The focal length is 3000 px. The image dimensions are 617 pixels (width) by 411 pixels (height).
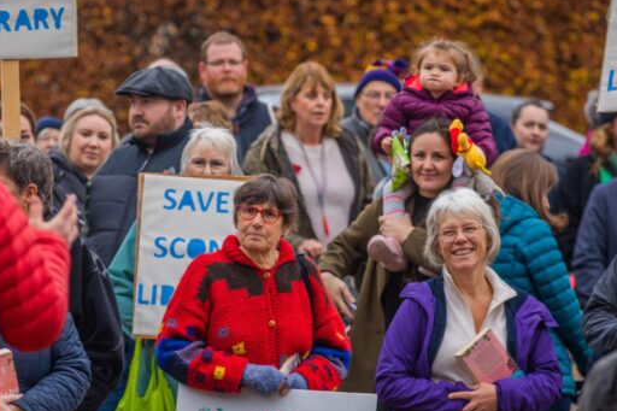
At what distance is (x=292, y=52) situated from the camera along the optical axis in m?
30.7

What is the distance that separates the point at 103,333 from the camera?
12.1 metres

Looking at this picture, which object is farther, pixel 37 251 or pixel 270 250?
pixel 270 250

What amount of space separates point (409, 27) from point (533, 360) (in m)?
19.1

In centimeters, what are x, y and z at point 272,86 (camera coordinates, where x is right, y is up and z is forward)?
(-35, 118, 2953)

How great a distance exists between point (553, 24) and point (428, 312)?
20.4 metres

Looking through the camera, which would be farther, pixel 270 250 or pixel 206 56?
pixel 206 56

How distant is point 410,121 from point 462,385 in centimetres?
314

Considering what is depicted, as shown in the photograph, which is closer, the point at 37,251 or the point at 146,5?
the point at 37,251

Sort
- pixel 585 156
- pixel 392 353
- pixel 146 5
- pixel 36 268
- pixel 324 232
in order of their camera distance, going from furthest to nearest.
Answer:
pixel 146 5, pixel 585 156, pixel 324 232, pixel 392 353, pixel 36 268

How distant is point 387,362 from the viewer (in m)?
12.1

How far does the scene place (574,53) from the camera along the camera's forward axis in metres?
32.3

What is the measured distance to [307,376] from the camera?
492 inches

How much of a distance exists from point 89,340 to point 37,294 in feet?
12.7

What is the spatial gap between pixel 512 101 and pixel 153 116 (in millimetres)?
13242

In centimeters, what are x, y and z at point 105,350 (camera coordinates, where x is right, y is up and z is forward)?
(-82, -59, 1213)

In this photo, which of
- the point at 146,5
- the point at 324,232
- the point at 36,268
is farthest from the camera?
the point at 146,5

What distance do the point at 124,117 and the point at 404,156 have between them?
16.8m

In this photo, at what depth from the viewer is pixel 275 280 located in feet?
41.1

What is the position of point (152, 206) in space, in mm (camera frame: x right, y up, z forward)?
(-736, -6, 14114)

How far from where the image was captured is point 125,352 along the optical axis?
49.6 feet

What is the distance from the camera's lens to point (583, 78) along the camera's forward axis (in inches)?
1267

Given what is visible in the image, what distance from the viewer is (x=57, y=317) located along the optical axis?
8.34 metres
